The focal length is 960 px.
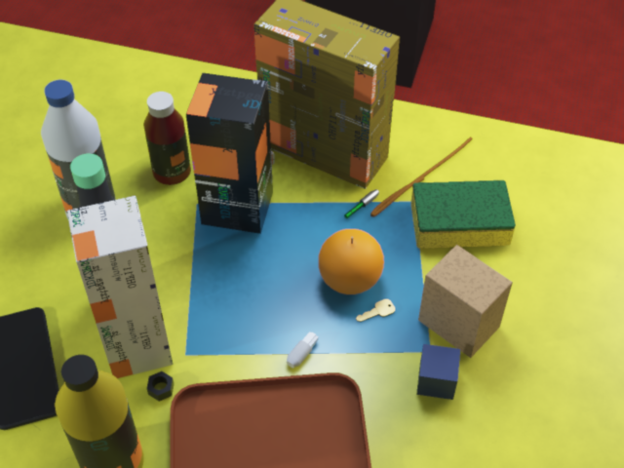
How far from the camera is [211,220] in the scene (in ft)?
3.803

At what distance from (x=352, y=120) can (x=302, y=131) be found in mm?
85

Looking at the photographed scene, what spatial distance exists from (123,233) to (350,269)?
0.904 ft

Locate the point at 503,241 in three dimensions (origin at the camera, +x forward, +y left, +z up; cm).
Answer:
(114.1, -22.7, -0.9)

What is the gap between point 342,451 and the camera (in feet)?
3.224

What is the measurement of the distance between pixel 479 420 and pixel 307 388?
183 millimetres

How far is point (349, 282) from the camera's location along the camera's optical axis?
1.063m

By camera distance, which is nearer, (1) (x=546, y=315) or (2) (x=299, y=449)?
(2) (x=299, y=449)

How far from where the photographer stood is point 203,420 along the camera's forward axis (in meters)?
1.004

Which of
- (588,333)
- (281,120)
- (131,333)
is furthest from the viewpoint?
(281,120)

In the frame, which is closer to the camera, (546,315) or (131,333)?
(131,333)

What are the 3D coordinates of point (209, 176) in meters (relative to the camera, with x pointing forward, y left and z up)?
(1.096, 0.117, 0.065)

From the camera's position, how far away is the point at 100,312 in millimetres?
939

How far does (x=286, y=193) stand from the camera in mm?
1201

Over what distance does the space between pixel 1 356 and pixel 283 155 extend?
1.402ft

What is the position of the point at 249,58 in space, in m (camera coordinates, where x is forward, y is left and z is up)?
(2.600, 0.170, 0.475)

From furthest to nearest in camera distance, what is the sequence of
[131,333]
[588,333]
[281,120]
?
[281,120], [588,333], [131,333]

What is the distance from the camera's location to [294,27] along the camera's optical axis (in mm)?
1091

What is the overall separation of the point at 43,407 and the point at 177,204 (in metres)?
0.306

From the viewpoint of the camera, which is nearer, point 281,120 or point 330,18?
point 330,18

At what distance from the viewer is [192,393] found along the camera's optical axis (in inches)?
40.32

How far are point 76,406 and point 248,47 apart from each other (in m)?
1.898

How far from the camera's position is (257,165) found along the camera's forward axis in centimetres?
107.2
